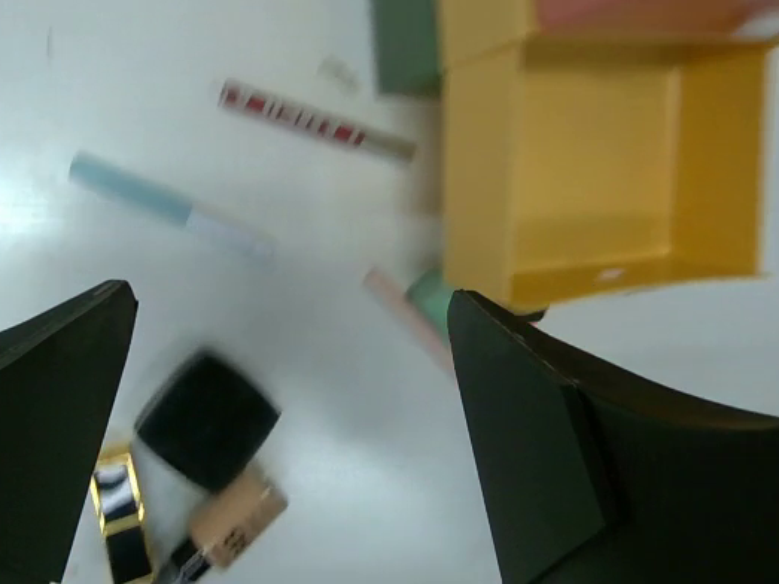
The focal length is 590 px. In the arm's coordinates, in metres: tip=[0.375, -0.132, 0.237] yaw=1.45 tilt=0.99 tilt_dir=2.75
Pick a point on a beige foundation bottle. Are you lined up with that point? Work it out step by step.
Beige foundation bottle: at (240, 513)
Going straight down, the gripper lands at: (169, 277)
Error right in the image ≈ 0.038 m
Error up in the image ≈ -0.134 m
Image right, in the arm's axes = (cos(yaw), sin(yaw)) = (cos(1.45), sin(1.45)) = (0.121, 0.993)
Image up, in the arm's axes = (-sin(yaw), cos(yaw)) = (-0.993, 0.121)
Move = error right · image right + error up · image up = 0.038 · (0.121, 0.993) + (-0.134) · (-0.993, 0.121) = (0.138, 0.022) m
New position = tip + move = (0.375, -0.132) + (0.138, 0.022) = (0.513, -0.110) m
Length of the move = √(0.138² + 0.022²) = 0.140 m
Lined up (within 0.02 m)? 0.140 ≥ 0.02, so no
